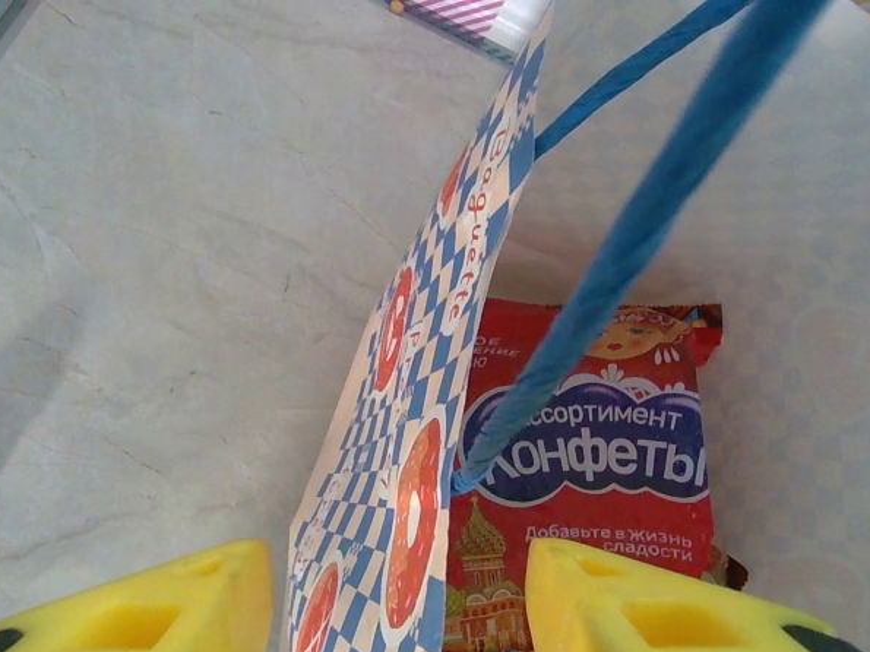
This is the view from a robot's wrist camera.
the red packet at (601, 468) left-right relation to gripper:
right
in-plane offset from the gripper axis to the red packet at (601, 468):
9.9 centimeters to the right / 9.8 centimeters down
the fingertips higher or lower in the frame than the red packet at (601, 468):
lower
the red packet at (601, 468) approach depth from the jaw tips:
15.4 centimeters
